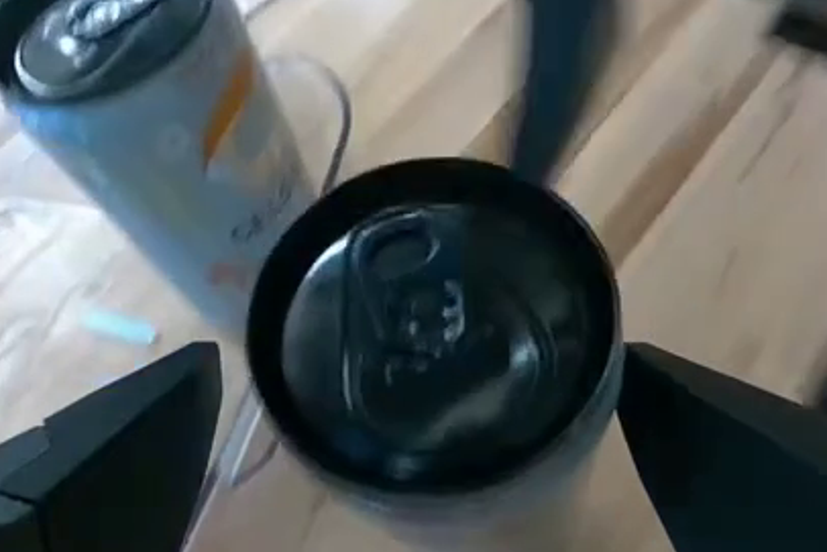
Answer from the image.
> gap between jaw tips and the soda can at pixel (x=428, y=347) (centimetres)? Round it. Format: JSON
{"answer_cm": 2}
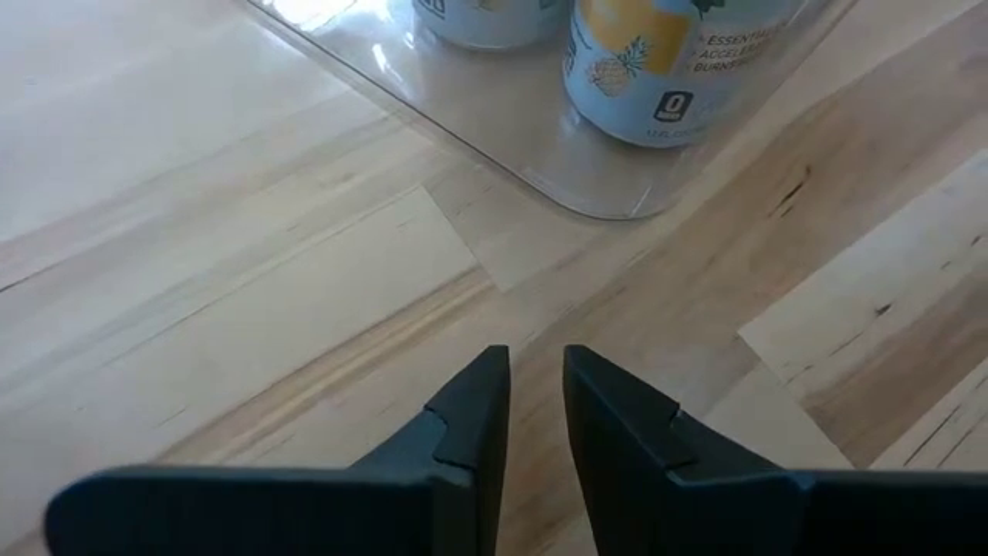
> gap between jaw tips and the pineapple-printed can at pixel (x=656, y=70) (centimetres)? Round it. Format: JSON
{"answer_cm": 8}
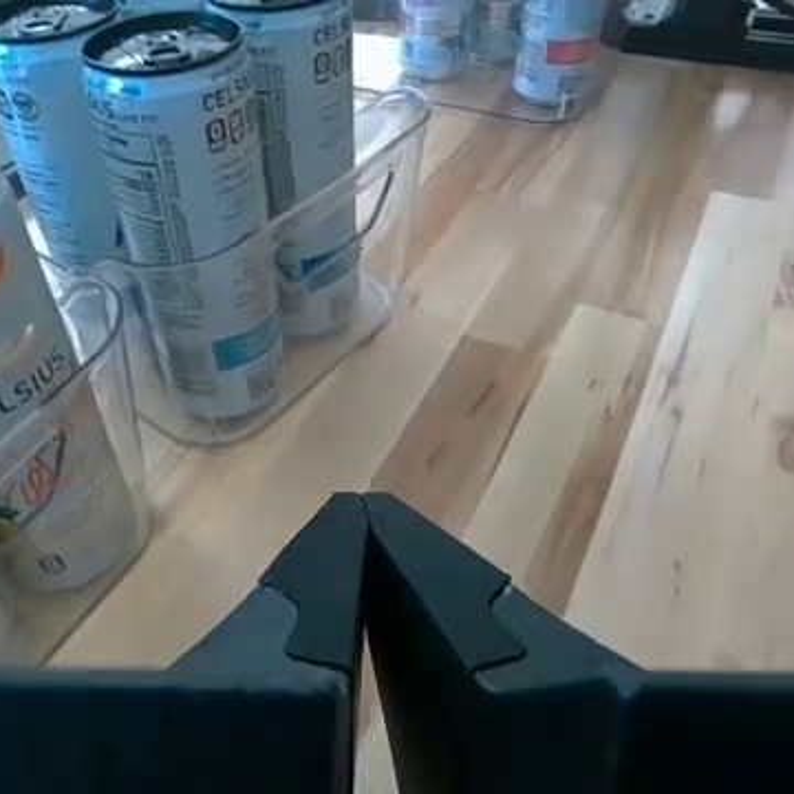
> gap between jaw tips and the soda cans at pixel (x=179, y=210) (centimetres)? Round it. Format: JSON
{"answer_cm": 17}
